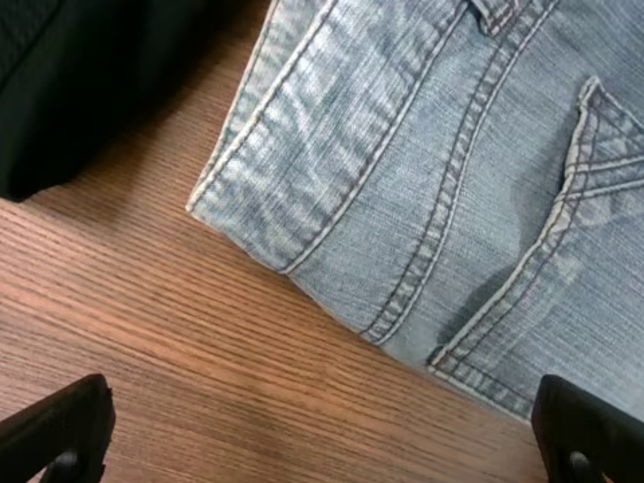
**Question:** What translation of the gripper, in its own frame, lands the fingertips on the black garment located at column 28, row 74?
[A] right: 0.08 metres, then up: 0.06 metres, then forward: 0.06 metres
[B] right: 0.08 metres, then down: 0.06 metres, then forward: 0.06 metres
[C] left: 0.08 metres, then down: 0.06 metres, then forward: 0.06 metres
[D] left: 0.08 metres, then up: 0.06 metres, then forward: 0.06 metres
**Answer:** D

